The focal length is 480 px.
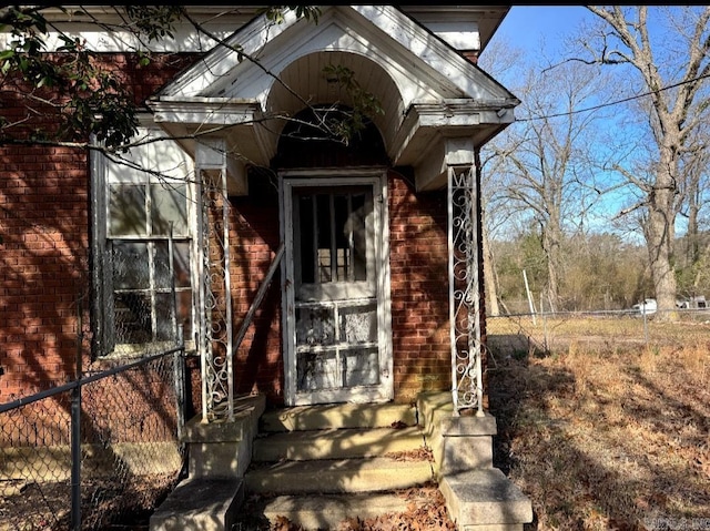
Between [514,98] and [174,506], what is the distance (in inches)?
159

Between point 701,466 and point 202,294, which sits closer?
point 202,294

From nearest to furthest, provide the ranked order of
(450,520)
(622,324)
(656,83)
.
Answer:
(450,520) → (622,324) → (656,83)

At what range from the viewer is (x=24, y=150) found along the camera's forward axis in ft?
15.7

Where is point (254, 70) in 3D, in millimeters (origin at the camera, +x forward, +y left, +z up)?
(3785, 800, 1555)

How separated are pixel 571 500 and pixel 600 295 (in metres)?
32.6

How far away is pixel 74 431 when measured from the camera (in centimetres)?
284

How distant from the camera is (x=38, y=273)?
4.77 meters

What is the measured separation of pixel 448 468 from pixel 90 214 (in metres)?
4.23

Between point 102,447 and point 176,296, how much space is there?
65.3 inches

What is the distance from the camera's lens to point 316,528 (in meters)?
3.74

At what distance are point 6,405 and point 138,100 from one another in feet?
12.1

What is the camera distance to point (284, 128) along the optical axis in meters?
4.99

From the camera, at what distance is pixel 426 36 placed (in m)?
3.76

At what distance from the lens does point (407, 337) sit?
16.4 ft

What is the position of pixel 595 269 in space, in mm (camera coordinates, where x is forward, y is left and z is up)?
(33906, -17133, -317)

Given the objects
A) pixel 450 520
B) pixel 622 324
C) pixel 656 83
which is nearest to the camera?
pixel 450 520

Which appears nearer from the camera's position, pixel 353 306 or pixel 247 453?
pixel 247 453

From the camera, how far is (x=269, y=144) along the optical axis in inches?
181

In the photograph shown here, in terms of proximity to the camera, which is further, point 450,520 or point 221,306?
point 221,306

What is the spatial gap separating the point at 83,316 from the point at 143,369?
31.8 inches

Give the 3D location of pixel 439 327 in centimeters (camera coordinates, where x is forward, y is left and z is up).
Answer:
(501, -89, -66)

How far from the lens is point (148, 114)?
194 inches
